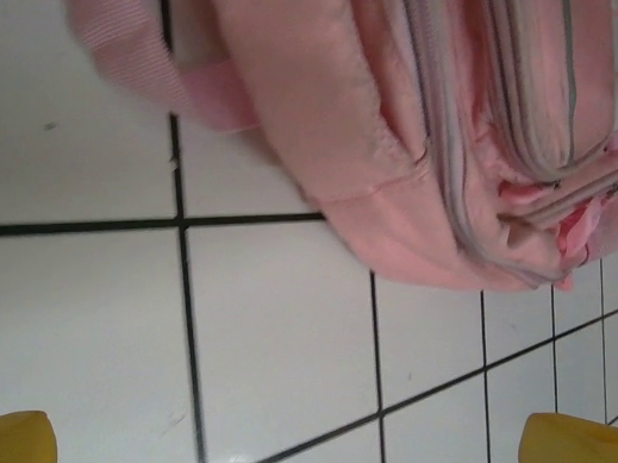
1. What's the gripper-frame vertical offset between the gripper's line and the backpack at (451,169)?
2.6 centimeters up
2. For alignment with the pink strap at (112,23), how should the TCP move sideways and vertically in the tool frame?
5.6 centimeters left; 7.5 centimeters up
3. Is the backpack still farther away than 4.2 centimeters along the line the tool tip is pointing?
yes
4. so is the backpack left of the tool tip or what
no
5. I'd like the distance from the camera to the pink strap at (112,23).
15.1 centimeters
